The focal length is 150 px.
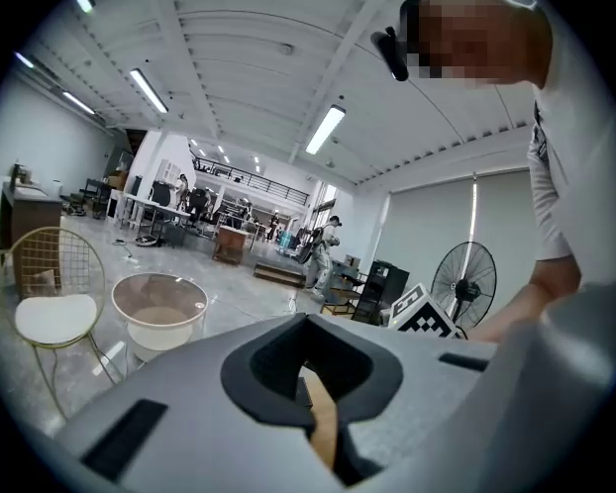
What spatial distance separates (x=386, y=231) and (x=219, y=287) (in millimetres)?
3212

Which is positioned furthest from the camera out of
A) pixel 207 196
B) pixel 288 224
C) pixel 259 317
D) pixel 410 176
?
pixel 288 224

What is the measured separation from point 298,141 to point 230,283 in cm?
280.9

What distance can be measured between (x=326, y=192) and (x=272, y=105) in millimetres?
3395

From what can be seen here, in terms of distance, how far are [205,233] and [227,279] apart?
227.2cm

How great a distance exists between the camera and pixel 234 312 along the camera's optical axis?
5.082 feet

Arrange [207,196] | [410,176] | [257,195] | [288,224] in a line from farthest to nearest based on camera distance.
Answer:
[288,224], [257,195], [207,196], [410,176]

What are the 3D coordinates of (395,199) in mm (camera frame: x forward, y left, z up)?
(2789, -1854, 981)

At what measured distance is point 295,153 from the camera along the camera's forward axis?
287.5cm

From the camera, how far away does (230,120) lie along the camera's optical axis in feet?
7.452

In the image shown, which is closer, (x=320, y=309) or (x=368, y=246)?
(x=320, y=309)

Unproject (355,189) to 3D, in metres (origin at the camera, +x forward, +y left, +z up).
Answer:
(3.864, -1.314, 1.580)

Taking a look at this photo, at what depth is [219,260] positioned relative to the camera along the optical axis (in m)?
3.084

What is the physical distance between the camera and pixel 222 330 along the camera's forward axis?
3.900ft

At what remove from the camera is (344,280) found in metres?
2.049

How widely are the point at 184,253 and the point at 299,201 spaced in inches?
147.95

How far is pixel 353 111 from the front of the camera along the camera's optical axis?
157.0cm

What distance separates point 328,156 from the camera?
116.75 inches

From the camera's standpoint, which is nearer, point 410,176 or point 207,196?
point 410,176

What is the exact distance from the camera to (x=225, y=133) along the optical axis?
2742 millimetres

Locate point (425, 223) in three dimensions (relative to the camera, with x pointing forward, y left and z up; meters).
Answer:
(2.051, -1.921, 0.365)

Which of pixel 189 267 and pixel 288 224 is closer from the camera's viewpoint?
pixel 189 267

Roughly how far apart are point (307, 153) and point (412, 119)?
229.8cm
